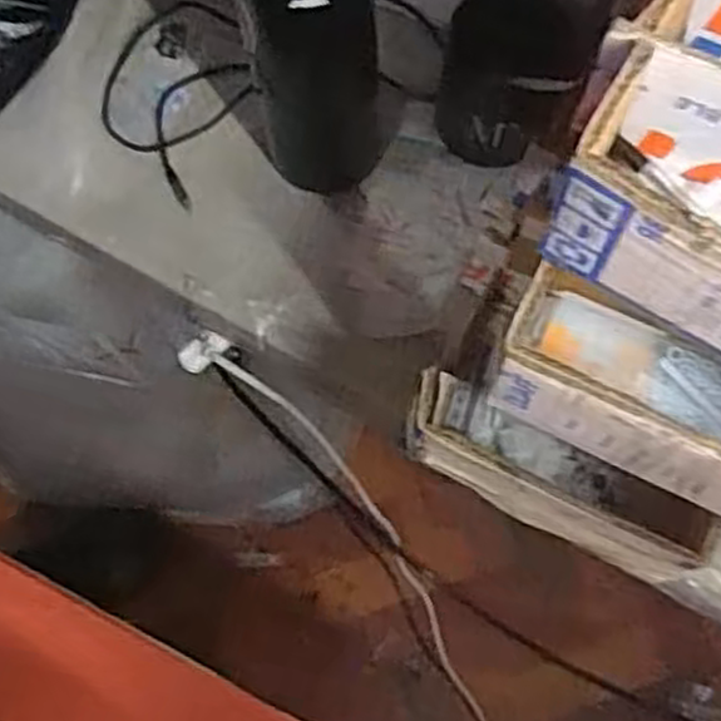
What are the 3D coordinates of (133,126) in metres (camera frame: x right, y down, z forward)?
(-0.164, -0.170, 0.681)

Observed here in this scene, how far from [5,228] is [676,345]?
0.853m

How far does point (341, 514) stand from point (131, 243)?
0.788 metres

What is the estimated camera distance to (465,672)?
4.159ft

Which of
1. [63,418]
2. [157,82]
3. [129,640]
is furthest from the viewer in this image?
[63,418]

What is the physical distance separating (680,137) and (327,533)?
107.0 cm

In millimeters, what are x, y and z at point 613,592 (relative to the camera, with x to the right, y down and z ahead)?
(354, 324, 1281)

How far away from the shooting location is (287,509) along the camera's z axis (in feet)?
4.447

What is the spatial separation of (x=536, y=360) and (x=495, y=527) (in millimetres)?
1042

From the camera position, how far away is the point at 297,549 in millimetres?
1343

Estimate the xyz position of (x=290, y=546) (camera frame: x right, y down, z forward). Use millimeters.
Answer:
(-100, 267, 1346)

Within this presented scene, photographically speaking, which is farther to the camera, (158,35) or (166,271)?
(158,35)

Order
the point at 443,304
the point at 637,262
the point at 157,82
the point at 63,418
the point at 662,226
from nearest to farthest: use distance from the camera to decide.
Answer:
1. the point at 662,226
2. the point at 637,262
3. the point at 443,304
4. the point at 157,82
5. the point at 63,418

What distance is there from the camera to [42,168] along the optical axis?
2.183 feet

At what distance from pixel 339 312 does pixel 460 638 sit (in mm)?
798

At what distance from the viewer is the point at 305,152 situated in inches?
25.43

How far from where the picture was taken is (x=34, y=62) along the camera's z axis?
0.694m

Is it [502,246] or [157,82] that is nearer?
[502,246]

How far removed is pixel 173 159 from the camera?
66.3 cm

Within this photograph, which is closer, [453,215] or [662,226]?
[662,226]

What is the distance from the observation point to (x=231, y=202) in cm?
65.4

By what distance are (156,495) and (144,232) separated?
61.0 cm

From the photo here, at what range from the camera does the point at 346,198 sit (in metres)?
0.643
